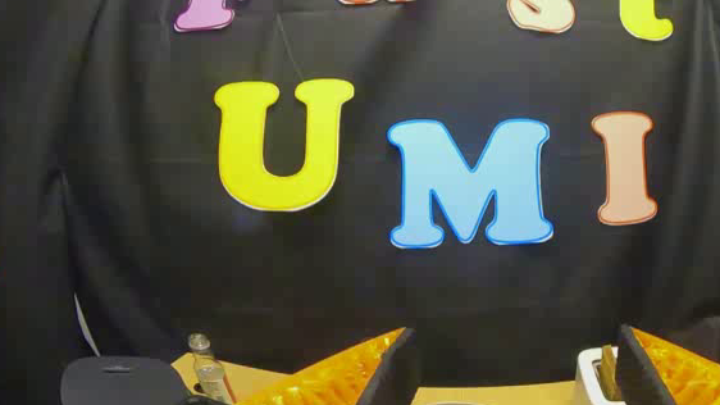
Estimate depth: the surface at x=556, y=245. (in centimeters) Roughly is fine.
About 85 centimeters.

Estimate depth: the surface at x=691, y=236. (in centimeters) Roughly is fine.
About 78 centimeters.

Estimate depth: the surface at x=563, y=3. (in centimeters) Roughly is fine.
About 85 centimeters.

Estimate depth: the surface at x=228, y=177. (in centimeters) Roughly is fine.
About 94 centimeters.

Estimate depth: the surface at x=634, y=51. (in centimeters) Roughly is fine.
About 82 centimeters.

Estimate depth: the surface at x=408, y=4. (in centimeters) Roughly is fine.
About 89 centimeters.

